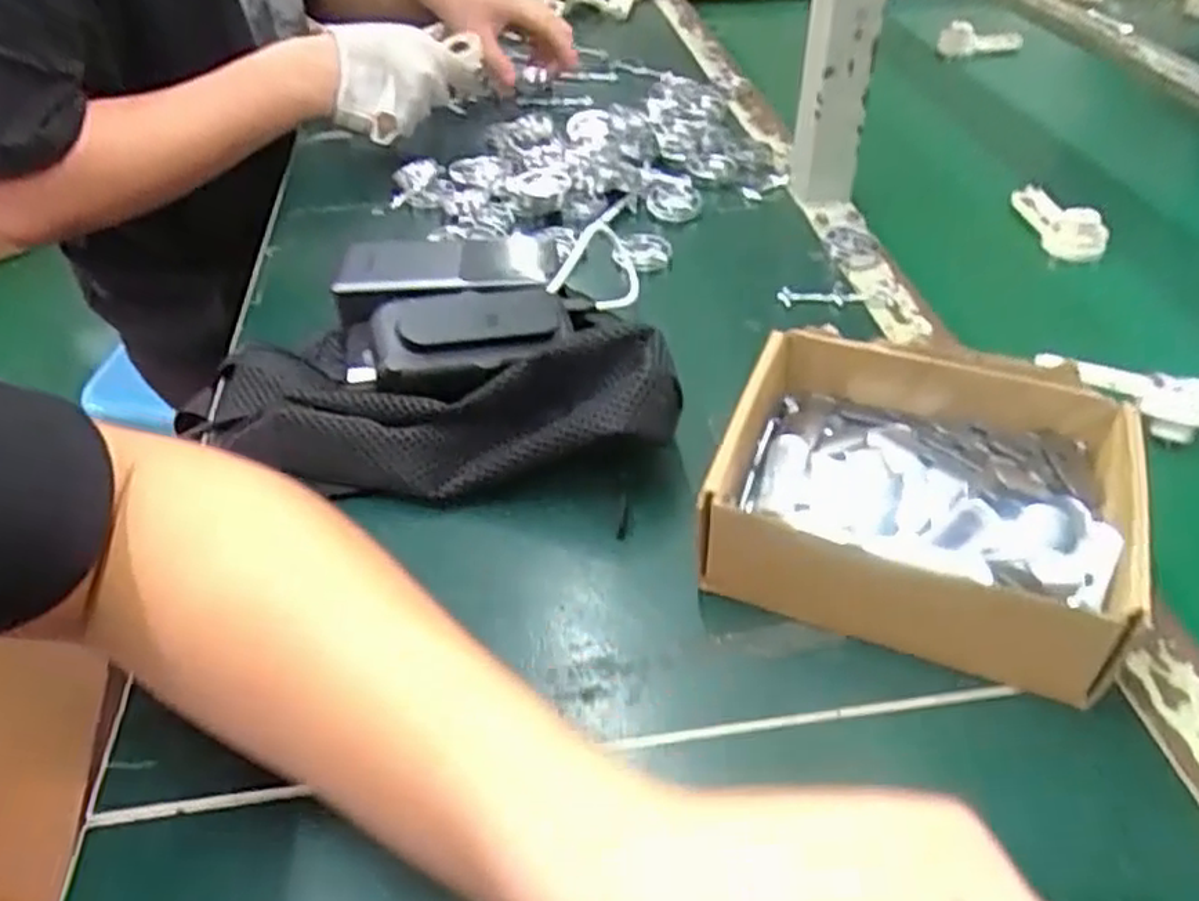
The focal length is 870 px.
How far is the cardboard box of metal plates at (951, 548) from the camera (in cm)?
39.6
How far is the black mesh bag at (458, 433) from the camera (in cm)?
43.7
